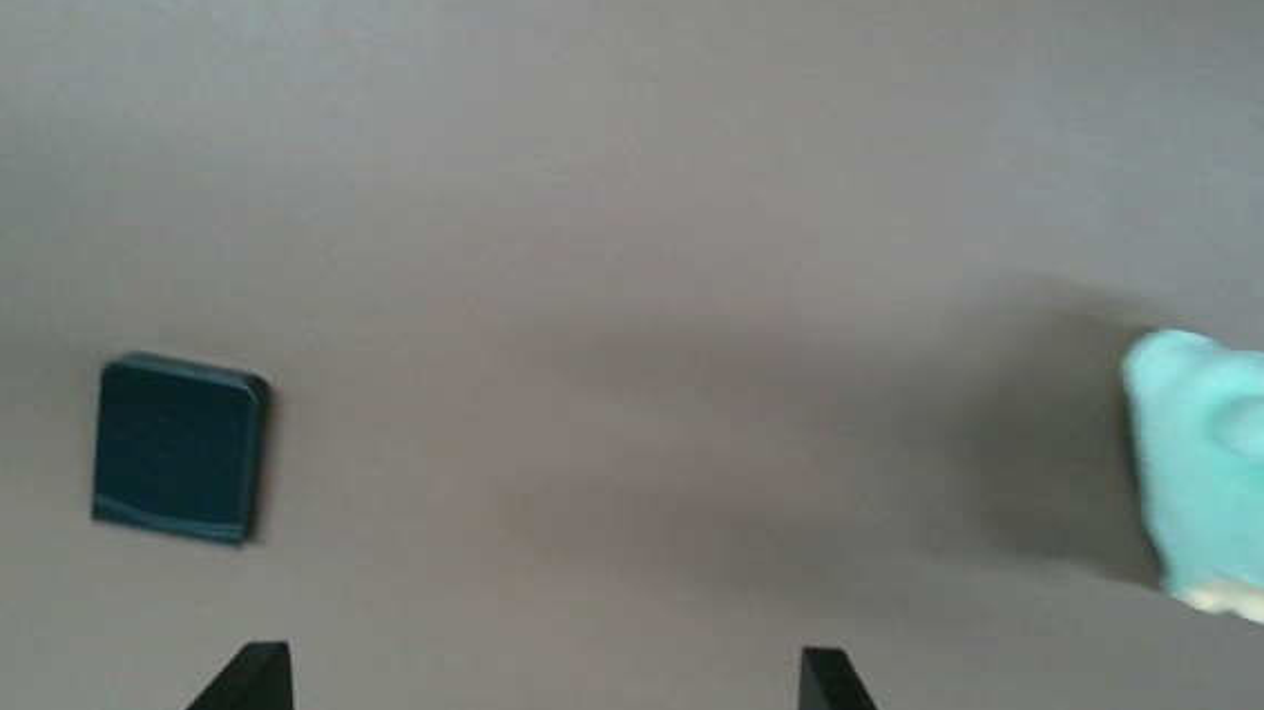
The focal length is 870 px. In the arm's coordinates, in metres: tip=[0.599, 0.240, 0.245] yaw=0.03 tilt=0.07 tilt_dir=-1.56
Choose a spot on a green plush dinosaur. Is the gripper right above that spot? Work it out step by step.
Green plush dinosaur: pixel (1222, 418)
Going straight down, the gripper lands at: (583, 380)
Error right in the image ≈ 0.259 m
Error up in the image ≈ -0.004 m
Image right, in the arm's axes = (cos(yaw), sin(yaw)) = (cos(0.03), sin(0.03)) = (1.000, 0.030)
Image up, in the arm's axes = (-sin(yaw), cos(yaw)) = (-0.030, 1.000)
Move = error right × image right + error up × image up = 0.259 × (1.000, 0.030) + (-0.004) × (-0.030, 1.000) = (0.259, 0.004) m
New position = tip + move = (0.599, 0.240) + (0.259, 0.004) = (0.858, 0.244) m
Length of the move = √(0.259² + 0.004²) = 0.259 m
Lined up (within 0.02 m)? 0.259 ≥ 0.02, so no
